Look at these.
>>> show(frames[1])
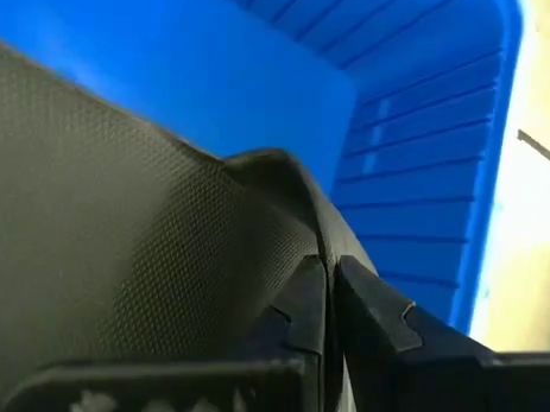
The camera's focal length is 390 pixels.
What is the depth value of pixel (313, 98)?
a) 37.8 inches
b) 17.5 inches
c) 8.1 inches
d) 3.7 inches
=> b
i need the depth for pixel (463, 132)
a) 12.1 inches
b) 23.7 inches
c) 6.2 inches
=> a
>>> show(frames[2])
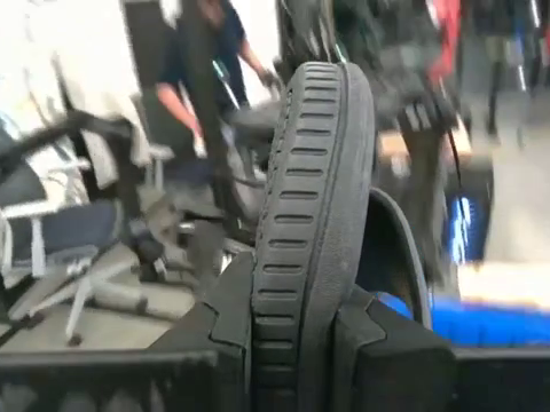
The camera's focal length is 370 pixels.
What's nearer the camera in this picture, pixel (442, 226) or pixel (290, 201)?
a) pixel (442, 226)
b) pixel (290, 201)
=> b
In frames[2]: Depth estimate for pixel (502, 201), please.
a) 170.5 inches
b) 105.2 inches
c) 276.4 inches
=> b
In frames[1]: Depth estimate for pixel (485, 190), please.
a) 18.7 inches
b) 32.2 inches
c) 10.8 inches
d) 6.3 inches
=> c
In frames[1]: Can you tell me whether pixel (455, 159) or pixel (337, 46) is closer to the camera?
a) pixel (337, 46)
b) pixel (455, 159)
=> b
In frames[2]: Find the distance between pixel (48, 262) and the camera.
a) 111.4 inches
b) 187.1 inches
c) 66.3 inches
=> c
